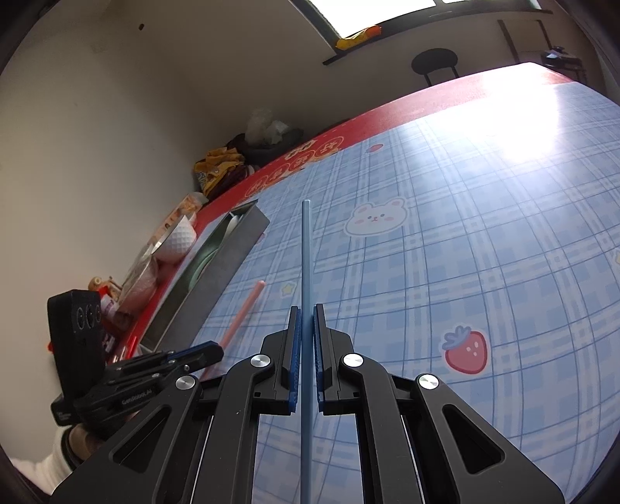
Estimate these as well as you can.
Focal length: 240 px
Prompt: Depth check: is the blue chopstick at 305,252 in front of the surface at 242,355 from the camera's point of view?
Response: yep

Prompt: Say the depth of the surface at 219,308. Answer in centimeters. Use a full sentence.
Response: The depth of the surface at 219,308 is 28.4cm.

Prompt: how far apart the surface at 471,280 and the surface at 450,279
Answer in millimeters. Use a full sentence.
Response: Going straight from the surface at 471,280 to the surface at 450,279 covers 15mm.

